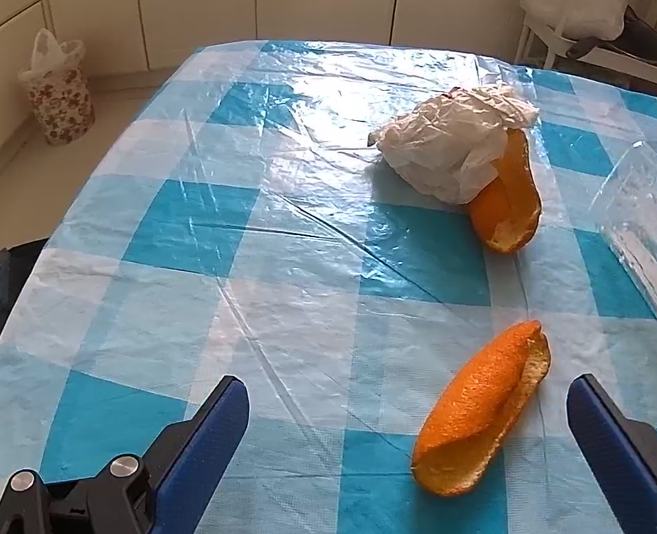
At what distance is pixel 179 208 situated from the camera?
0.645 feet

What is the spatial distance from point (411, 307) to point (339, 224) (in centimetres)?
5.3

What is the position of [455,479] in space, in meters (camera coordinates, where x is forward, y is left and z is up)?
(0.108, -0.035, -0.064)

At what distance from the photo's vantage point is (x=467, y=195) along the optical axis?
6.85 inches

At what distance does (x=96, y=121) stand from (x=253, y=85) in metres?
1.08

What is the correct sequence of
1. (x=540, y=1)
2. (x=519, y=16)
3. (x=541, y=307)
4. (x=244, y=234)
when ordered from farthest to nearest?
1. (x=519, y=16)
2. (x=540, y=1)
3. (x=244, y=234)
4. (x=541, y=307)

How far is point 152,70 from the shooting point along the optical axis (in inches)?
43.44

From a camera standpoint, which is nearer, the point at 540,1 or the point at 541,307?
the point at 541,307

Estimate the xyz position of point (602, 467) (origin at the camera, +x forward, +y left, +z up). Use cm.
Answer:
(7.4, -6.3, -4.9)

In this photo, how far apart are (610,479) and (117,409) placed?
15.4cm

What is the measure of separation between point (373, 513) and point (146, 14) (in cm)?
128.0

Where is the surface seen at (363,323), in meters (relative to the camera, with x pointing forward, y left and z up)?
(0.158, -0.013, -0.022)

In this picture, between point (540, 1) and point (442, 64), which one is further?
point (540, 1)

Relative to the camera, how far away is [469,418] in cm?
11.3

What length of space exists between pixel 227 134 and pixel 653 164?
0.23 metres

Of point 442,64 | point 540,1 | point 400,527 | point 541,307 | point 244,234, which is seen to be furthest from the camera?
point 540,1

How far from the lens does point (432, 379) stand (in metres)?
0.14

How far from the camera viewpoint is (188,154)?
8.86 inches

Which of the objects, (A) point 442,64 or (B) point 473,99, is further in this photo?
(A) point 442,64

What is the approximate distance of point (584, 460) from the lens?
11.6cm

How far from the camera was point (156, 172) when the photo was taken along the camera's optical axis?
215mm

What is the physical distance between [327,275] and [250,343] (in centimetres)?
4.3

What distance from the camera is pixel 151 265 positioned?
6.86 inches
